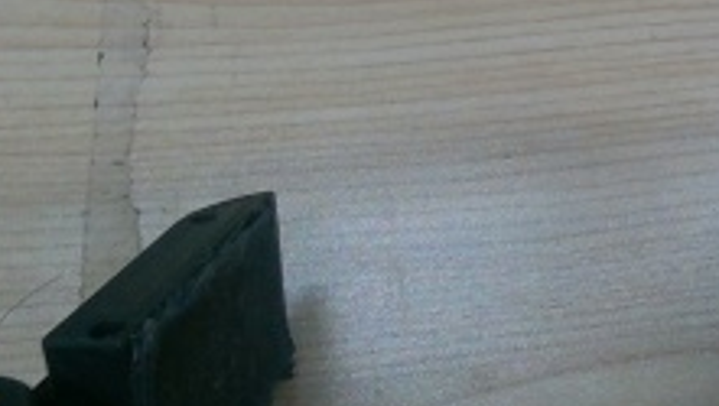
Question: Give the depth of pixel (704,254) relative to the camera.
Answer: About 12.9 centimeters

Question: What's the as-the-crow-flies distance from pixel (496,115) to pixel (704,254)?
Answer: About 5.2 centimeters

Question: If I'm looking through this camera, how far away is pixel (613,358)?
Answer: About 12.3 centimeters

Question: Depth of pixel (502,193) from the viewer?
Answer: About 14.0 centimeters

Question: Depth of pixel (73,196) from the viewer?
Answer: About 15.4 centimeters

Question: Depth reading at pixel (37,160)?
Answer: About 15.9 centimeters

Question: For this image, determine the depth of pixel (352,329).
Answer: About 13.3 centimeters

